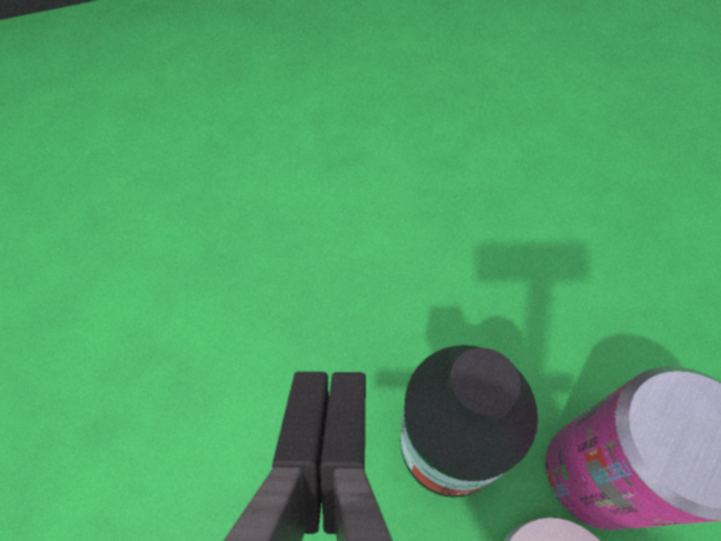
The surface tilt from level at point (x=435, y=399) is 54°.
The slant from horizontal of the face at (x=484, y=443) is 54°.
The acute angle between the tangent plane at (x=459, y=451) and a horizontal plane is 54°.
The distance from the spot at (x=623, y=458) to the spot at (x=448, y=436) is 3.0 inches.
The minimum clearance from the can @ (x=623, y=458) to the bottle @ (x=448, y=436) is 1.2 inches.
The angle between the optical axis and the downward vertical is 31°.
